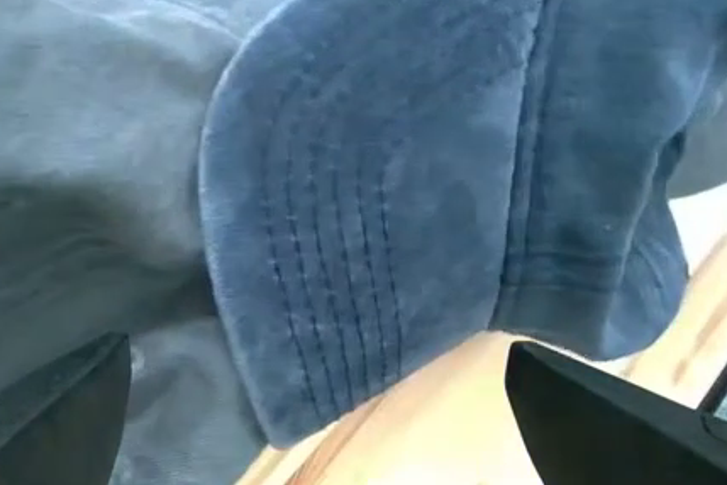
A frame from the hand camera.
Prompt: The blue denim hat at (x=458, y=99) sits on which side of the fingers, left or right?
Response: right

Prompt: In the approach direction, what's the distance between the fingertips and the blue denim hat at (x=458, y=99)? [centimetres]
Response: 3.3

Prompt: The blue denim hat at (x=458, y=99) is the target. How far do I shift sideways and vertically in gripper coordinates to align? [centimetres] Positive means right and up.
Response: [2.8, 5.0]

